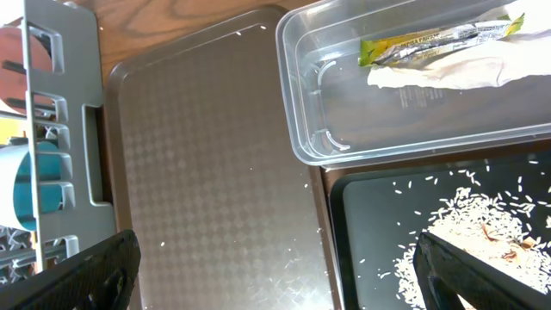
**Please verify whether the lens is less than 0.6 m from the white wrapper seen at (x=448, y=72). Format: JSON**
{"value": true}

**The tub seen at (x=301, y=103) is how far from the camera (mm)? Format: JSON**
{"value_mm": 241}

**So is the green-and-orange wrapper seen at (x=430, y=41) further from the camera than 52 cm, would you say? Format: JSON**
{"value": false}

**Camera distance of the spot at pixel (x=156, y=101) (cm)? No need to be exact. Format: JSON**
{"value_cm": 40}

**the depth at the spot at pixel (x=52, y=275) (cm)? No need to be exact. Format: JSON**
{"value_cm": 7}

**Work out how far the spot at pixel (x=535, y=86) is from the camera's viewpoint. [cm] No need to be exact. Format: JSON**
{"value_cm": 25}

